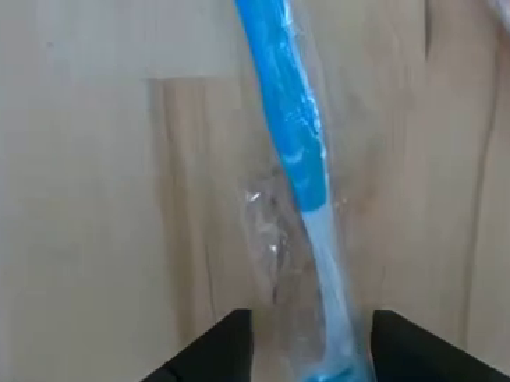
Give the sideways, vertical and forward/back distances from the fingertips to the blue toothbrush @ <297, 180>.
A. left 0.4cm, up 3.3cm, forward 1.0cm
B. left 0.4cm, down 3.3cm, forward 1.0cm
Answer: A
